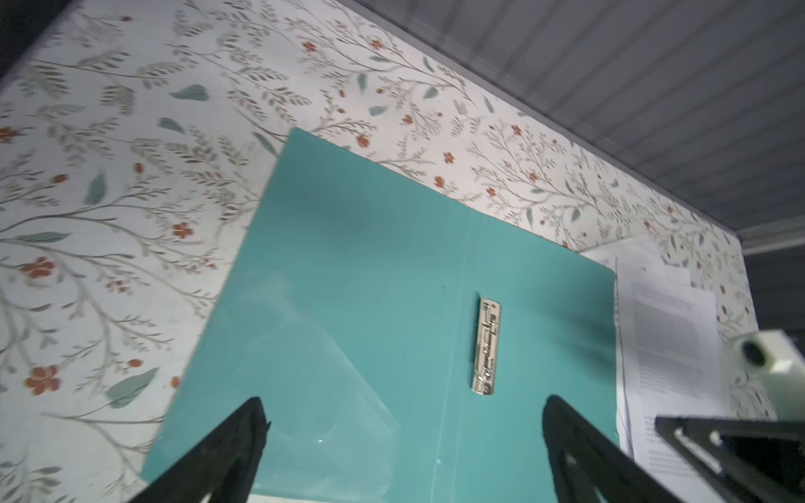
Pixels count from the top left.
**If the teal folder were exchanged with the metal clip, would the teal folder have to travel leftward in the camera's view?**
No.

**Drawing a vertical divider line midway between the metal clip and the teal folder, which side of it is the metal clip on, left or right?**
Right.

